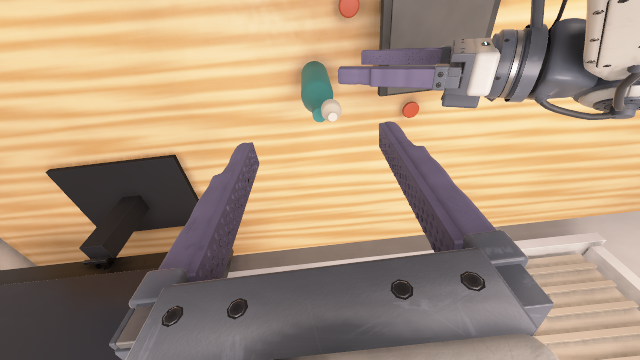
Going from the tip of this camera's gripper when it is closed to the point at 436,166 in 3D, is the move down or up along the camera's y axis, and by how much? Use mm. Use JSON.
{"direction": "down", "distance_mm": 18}

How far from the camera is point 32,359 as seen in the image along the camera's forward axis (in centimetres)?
48.2

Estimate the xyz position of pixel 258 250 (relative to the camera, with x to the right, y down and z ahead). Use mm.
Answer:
(-252, 289, 1041)

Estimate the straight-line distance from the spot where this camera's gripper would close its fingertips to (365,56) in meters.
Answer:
0.236

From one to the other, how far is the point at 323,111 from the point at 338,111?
23 mm

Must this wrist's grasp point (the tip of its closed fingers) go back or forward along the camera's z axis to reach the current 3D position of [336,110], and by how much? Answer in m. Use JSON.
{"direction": "forward", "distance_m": 0.225}

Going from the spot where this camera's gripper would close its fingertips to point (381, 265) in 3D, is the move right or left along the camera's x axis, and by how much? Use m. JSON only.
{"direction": "right", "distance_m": 0.017}

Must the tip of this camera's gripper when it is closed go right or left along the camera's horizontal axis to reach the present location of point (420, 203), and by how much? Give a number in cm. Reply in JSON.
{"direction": "right", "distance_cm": 4.3}

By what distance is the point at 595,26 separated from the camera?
0.498 ft

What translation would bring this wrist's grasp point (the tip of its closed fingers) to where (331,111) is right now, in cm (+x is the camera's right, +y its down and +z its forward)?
(2.0, -8.1, 22.0)

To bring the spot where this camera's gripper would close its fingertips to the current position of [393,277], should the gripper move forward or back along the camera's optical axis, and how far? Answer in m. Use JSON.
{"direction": "back", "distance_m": 0.108}

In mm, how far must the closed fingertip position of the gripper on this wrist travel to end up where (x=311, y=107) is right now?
316

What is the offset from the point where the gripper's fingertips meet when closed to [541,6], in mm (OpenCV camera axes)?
(191, -124, 49)

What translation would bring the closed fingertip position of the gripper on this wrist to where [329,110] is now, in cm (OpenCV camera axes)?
(1.7, -8.3, 22.3)

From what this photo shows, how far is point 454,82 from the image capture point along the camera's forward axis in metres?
0.236

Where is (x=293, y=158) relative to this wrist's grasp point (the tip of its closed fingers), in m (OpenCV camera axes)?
(-0.080, -0.043, 0.615)

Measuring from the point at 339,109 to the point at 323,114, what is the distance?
1.02 inches

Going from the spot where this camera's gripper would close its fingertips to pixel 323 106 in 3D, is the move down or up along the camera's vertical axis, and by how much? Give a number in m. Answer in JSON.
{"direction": "up", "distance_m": 0.092}

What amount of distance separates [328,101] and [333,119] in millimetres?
32

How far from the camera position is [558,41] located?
0.216 m
